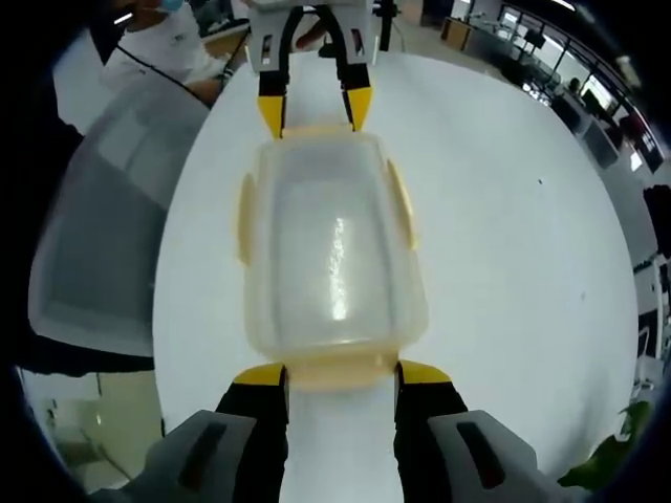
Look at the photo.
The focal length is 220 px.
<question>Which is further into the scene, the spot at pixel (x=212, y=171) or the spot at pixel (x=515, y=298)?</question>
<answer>The spot at pixel (x=212, y=171).</answer>
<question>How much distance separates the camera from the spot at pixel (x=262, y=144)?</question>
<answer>Maybe 26.5 centimeters.</answer>
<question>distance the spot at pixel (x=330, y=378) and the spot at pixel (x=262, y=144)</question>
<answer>Roughly 29.1 centimeters in a straight line.</answer>
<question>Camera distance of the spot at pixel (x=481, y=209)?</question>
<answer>23.2 centimeters or so.</answer>
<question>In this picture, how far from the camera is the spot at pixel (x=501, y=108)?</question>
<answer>I'd estimate 33.8 centimeters.</answer>
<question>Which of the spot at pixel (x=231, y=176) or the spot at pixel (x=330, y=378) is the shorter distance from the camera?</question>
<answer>Going with the spot at pixel (x=330, y=378).</answer>
